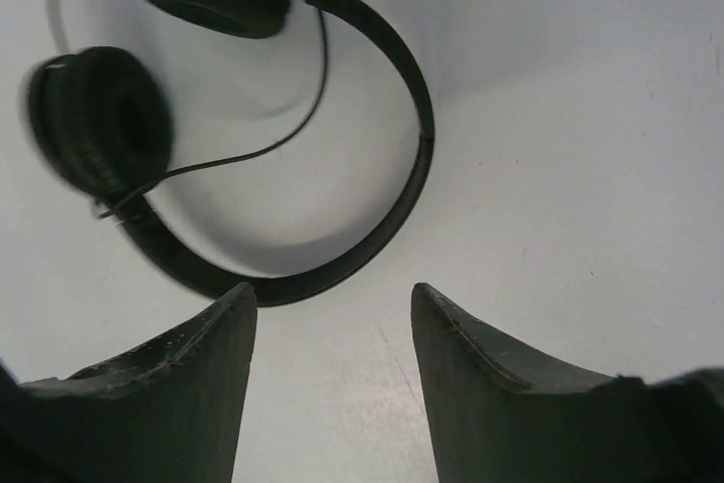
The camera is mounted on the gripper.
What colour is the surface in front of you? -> White or light grey
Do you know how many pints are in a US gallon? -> Eight pints
How far ahead of the fingertips, along the gripper's axis, is the thin black headset located at x=101, y=121, in inches? -> 3.1 in
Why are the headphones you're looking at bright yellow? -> They aren't yellow; the headphones are black.
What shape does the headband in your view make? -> A curved arc
